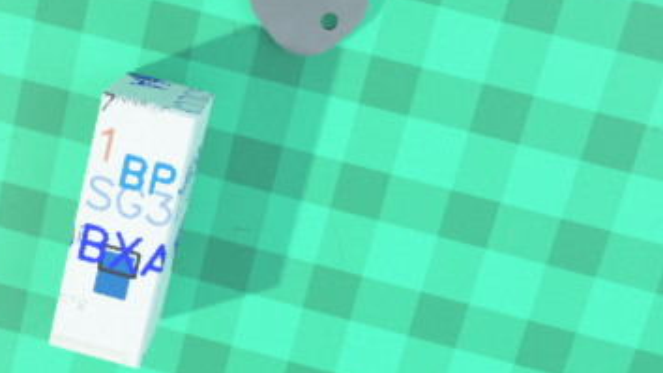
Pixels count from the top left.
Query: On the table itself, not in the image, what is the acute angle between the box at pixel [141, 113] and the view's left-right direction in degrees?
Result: approximately 75 degrees
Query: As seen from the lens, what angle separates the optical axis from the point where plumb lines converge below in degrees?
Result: approximately 16 degrees
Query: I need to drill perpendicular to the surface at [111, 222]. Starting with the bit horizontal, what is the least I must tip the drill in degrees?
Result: approximately 90 degrees
